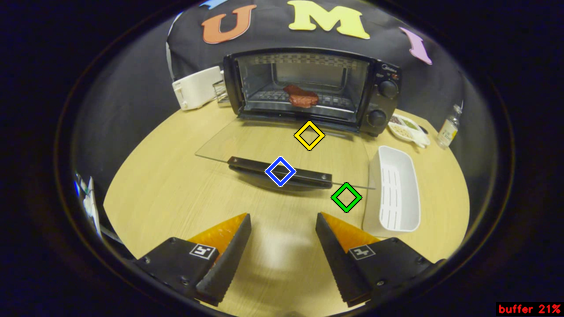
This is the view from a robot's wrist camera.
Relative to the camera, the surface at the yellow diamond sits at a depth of 288mm.
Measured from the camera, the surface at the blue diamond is 162mm away.
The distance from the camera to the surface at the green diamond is 181mm.
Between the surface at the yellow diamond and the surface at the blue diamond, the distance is 156mm.
